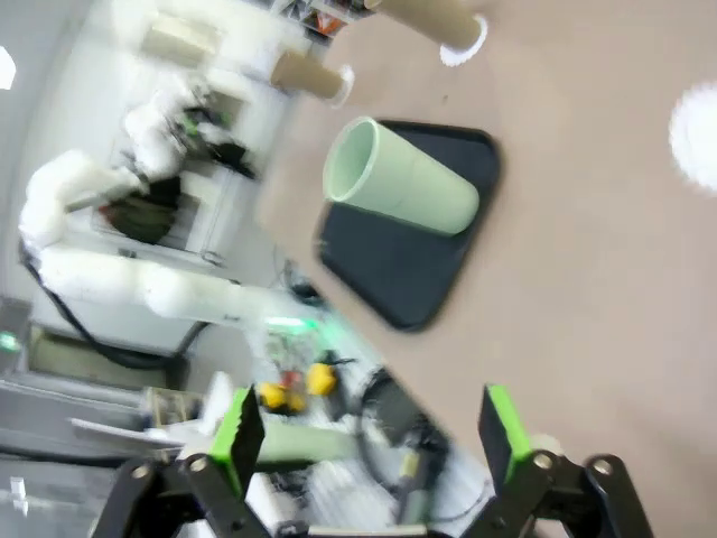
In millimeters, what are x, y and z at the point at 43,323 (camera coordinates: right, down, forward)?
(-3751, 528, 3773)

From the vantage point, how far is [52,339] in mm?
4170

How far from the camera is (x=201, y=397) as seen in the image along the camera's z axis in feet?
11.16

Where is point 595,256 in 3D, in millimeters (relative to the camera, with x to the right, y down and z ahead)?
(212, -20, 325)

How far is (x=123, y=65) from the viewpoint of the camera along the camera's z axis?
3279 mm

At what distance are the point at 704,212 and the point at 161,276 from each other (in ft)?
2.92

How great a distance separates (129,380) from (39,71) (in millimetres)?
3744

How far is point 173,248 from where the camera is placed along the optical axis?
398.3 centimetres

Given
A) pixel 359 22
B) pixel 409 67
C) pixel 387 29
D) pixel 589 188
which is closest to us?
pixel 589 188

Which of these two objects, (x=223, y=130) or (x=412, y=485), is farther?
(x=223, y=130)

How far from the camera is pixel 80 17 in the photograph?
284.1cm

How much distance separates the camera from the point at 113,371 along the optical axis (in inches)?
173.76

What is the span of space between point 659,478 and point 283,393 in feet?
2.65

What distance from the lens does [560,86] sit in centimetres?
38.0

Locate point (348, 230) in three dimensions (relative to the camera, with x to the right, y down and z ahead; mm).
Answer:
(-18, -80, 669)

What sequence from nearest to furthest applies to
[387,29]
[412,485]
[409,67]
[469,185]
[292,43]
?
1. [469,185]
2. [412,485]
3. [409,67]
4. [387,29]
5. [292,43]

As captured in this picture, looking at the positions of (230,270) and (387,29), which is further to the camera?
(230,270)

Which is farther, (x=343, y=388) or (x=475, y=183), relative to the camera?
(x=343, y=388)

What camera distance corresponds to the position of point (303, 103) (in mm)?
1004

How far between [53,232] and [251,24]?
13.149 feet

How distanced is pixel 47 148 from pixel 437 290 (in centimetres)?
453.0

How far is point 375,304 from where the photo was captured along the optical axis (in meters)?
0.56

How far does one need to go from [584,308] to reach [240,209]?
4.19 meters
